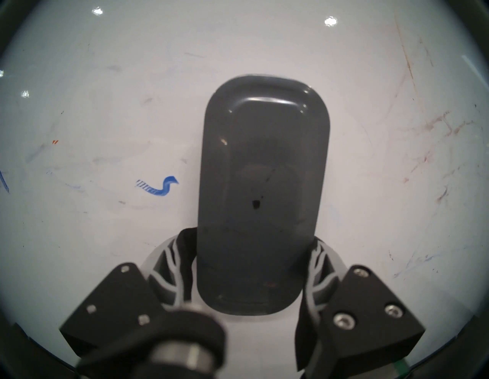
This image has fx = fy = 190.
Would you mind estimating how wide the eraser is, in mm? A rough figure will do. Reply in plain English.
The eraser: about 63 mm.
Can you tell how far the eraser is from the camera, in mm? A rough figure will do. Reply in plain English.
The depth is 92 mm.
